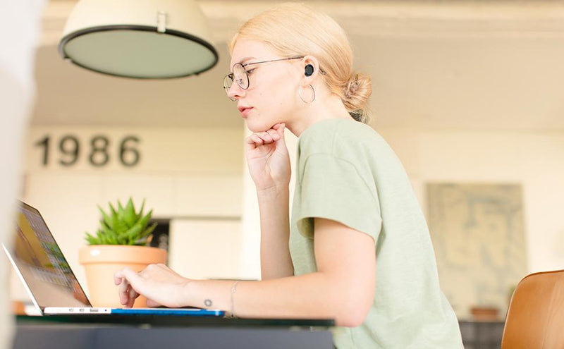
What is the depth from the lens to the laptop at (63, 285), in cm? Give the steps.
Edges: (19, 201), (224, 315)
Physical span across the line of sight ~ 37.0 cm
Span in the image = sqrt((224 - 19)**2 + (315 - 201)**2) = 235 px
Focal length ~ 640 px
Distance from the camera = focal length * physical span / span in the image = 640 * 37.0 / 235 = 100.8 cm
